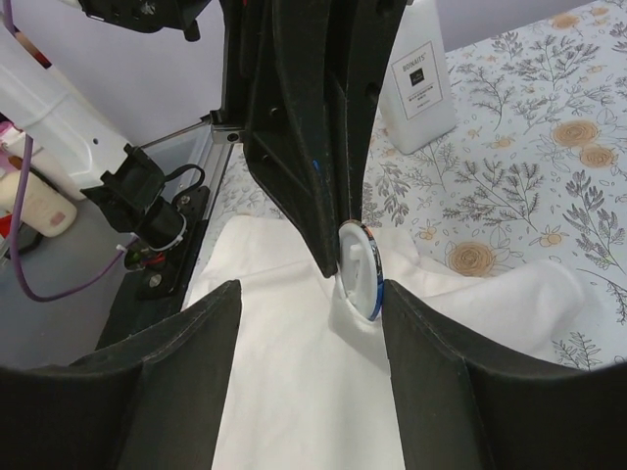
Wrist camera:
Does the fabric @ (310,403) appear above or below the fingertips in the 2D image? below
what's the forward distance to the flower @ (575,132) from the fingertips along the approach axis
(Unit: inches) 10.1 inches
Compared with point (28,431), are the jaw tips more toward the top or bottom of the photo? top
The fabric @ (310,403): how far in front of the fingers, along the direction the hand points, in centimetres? 2.3 centimetres
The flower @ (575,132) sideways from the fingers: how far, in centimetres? 27.0 centimetres right
